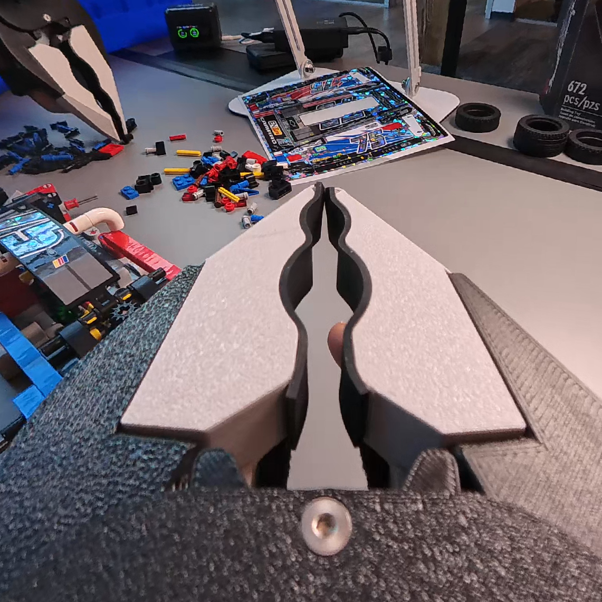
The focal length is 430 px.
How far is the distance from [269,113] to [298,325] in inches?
15.72

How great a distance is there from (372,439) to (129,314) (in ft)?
0.42

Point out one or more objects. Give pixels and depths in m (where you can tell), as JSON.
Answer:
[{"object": "partly built car", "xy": [30, 271]}, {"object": "sticker sheet", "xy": [337, 120], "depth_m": 0.401}]

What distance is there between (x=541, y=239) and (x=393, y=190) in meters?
0.11

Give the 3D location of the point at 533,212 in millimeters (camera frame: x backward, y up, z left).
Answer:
(-293, 67, -172)

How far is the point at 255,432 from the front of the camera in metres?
0.07

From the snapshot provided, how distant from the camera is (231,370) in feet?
0.25

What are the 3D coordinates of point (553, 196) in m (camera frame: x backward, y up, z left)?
(-0.304, 0.082, -0.196)

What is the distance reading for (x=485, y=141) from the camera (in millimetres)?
369

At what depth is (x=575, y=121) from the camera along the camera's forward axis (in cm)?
36.2

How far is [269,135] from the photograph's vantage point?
1.312 ft

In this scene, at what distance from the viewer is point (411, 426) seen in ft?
0.23

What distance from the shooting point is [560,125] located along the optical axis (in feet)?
1.11

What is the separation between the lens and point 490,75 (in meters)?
2.21
